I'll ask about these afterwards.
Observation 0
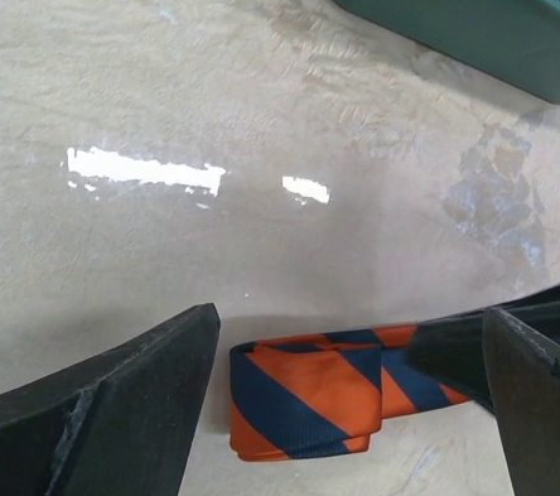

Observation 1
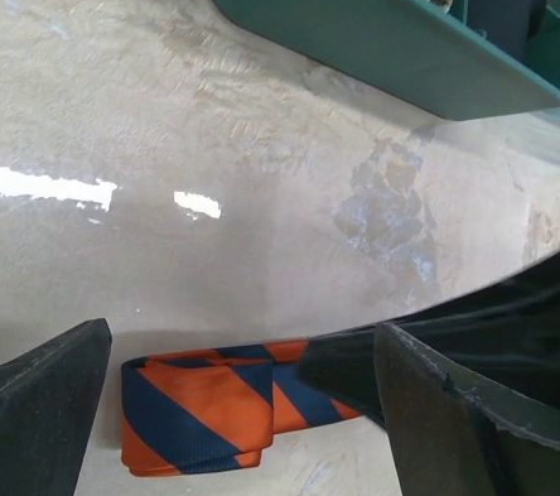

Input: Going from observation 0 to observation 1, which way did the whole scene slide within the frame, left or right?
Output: Left
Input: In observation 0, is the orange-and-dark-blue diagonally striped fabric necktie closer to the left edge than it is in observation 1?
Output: No
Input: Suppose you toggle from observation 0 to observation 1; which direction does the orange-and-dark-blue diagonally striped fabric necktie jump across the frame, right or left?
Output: Left
